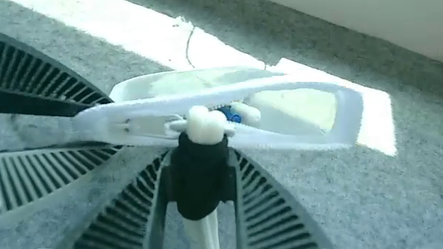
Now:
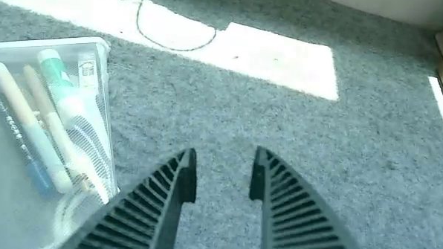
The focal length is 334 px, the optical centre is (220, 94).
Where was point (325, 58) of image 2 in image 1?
[383, 105]
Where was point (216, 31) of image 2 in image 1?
[266, 66]
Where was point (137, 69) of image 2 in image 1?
hidden
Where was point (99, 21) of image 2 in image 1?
[150, 47]
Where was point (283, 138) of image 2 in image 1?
[332, 193]
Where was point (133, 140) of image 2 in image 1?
hidden
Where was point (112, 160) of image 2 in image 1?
hidden
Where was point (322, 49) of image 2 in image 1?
[380, 94]
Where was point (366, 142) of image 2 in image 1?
[428, 207]
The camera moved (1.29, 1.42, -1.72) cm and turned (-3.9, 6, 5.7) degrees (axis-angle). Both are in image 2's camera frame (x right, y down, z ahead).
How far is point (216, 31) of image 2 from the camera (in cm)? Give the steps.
In image 1: (266, 66)
Lens distortion: small
With the camera's turn undone = (266, 66) rotated by (3.9, -6, -5.7) degrees = (227, 41)
Shift in x = 227 - 216 = 11 px
Pixels from centre = 227 - 220 = 7 px
Depth = (focal length * move right - pixels from centre * move ahead) / shift = (334 * 1.29 - 7 * (-1.72)) / 11 = (430.86 - (-12.04)) / 11 = 442.9 / 11 = 40.3 cm
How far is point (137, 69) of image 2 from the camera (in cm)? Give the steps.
In image 1: hidden, so can't triangulate
Estimated depth: about 34.4 cm
